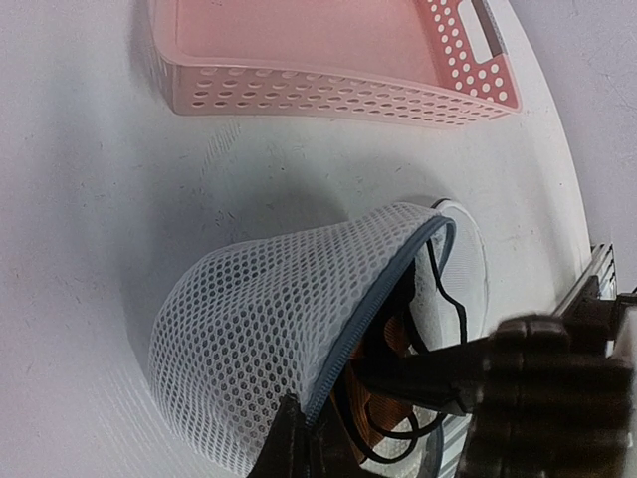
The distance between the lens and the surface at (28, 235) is 6.5 inches.
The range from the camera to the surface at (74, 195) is 7.1 inches.
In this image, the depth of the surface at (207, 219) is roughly 8.5 inches.
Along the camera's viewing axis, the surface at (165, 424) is 7.5 inches out.
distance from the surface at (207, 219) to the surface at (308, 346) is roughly 5.8 inches
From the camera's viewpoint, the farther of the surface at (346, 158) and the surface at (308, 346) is the surface at (346, 158).
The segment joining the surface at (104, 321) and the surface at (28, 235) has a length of 3.0 inches.
